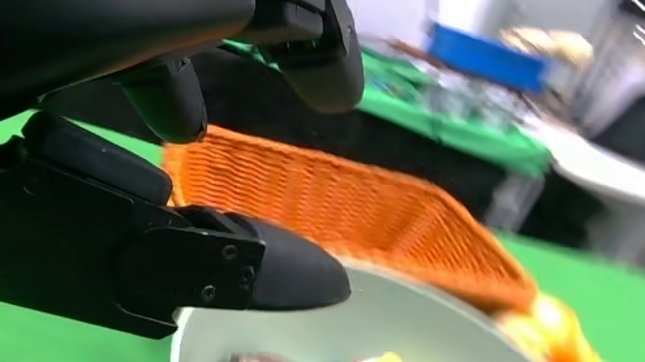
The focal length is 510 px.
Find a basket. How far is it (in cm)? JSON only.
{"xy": [372, 215], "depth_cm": 50.6}
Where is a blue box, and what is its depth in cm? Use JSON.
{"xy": [485, 59], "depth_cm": 107.6}
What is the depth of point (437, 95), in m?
1.036
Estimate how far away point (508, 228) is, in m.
1.116
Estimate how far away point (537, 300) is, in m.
0.362
